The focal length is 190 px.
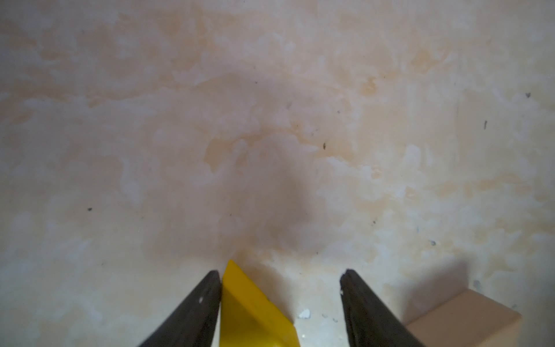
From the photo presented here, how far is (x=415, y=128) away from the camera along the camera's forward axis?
0.142 meters

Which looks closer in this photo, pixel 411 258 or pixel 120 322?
pixel 120 322

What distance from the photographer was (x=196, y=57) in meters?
0.127

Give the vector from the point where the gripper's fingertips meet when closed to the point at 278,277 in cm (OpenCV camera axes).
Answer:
(-0.1, 1.2, 2.8)

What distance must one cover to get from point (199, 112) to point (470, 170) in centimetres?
19.6

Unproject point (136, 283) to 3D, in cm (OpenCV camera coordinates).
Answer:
(-8.4, 6.1, 11.4)

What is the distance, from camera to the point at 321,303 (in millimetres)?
125

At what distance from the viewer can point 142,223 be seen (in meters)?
0.116

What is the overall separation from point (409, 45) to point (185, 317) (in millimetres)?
202

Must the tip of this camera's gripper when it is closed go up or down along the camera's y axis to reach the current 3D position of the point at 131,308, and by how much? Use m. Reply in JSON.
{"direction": "down", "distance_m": 0.024}

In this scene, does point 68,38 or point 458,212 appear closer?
point 68,38

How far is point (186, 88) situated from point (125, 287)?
0.384 feet

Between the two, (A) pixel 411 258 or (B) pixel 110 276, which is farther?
(A) pixel 411 258

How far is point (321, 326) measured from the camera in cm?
12.4

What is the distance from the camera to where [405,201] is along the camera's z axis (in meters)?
0.137

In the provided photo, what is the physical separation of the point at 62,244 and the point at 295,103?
15.9cm

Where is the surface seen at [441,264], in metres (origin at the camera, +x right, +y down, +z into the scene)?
(0.113, 0.061, 0.137)

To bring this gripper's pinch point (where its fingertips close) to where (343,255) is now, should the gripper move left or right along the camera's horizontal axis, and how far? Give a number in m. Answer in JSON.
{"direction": "right", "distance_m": 0.041}

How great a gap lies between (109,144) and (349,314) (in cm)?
15.6

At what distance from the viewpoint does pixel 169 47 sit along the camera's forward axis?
12.5 cm

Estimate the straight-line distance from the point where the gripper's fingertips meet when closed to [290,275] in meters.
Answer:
0.032

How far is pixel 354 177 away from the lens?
0.134m

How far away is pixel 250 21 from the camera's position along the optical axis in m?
0.133

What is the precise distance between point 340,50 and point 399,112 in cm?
5.9

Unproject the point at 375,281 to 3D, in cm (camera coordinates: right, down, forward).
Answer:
(6.3, 6.9, 13.0)
